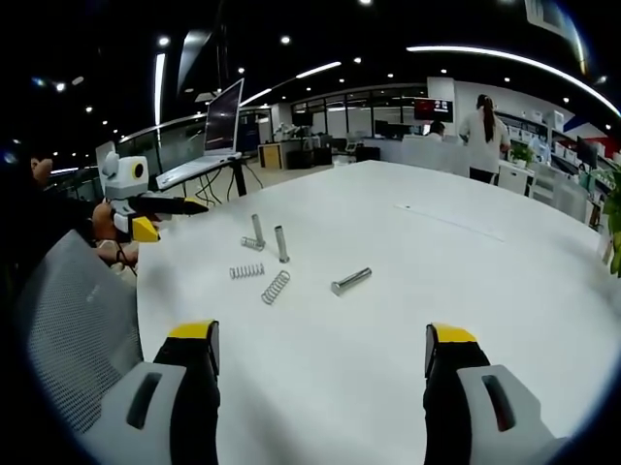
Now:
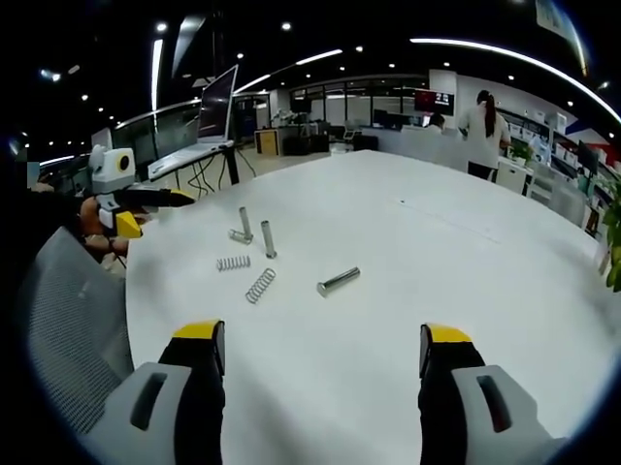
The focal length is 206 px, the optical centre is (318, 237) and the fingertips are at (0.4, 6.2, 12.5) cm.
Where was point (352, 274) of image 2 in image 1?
[364, 274]
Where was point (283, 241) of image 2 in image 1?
[294, 247]
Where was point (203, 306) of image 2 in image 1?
[217, 310]
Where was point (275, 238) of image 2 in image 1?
[287, 243]
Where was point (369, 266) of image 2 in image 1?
[378, 267]
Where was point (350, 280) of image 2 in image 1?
[362, 280]
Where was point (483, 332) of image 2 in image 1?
[489, 329]
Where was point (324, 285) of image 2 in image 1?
[338, 284]
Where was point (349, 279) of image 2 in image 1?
[361, 279]
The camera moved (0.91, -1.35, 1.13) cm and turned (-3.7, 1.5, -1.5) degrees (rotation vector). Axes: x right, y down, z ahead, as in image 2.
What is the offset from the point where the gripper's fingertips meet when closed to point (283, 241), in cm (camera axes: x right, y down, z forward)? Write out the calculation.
Same point in image 1: (294, 247)
Lens distortion: small
Corrected for the turn = (294, 247) rotated by (3.7, -1.5, 1.5) degrees = (288, 233)
Disparity in y = 233 − 241 = -8 px, too small to triangulate
Estimated depth ≈ 34.0 cm
Right of the camera = (x − centre x) × depth / focal length = (283 − 318) × 34.0 / 206 = -5.8 cm
Down from the camera = (y − centre y) × depth / focal length = (241 − 237) × 34.0 / 206 = 0.7 cm
Offset = (right, down, depth) − fingertips = (-5.8, 0.7, 34.0) − (0.4, 6.2, 12.5) = (-6.2, -5.5, 21.5) cm
Would the fingertips close on that exact spot? no
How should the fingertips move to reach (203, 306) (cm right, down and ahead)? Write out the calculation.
Same point in image 1: (217, 310)
Lens distortion: too large to triangulate
Estimated depth ≈ 22.3 cm
Right of the camera ≈ -14.8 cm
Down from the camera ≈ 8.9 cm
Offset = (right, down, depth) − fingertips = (-14.8, 8.9, 22.3) − (0.4, 6.2, 12.5) = (-15.2, 2.7, 9.8) cm
Would the fingertips close on that exact spot? no
